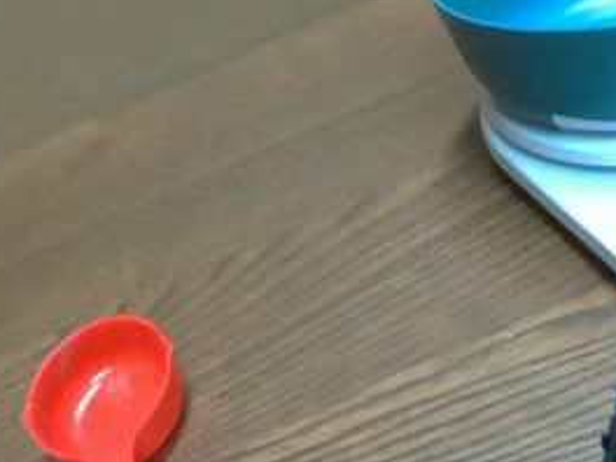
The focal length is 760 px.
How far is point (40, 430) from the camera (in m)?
0.303
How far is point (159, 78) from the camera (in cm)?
61.6
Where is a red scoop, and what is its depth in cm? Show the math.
Pixel: (103, 411)
Endpoints: (24, 411), (166, 437)
Size in the image = √((166 − 24)² + (437 − 411)²) = 144 px
Actual size ≈ 6.1 cm
Distance = focal length × actual size / size in the image = 760 × 6.1 / 144 = 32.2 cm
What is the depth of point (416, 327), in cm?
31.6
